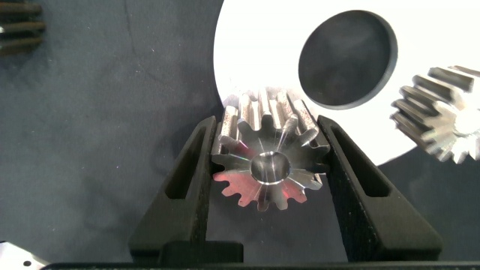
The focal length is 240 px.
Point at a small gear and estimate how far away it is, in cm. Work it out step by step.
Location: (272, 146)
Opposite edges: (213, 146), (324, 155)
Apparent span = √((324 − 213)² + (155 − 146)²) = 111 px
Actual span ≈ 4.5 cm
Distance from the camera = focal length × actual span ÷ apparent span = 240 × 4.5 ÷ 111 = 9.7 cm
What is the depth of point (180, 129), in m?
0.151
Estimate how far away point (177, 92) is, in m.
0.140
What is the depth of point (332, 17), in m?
0.120
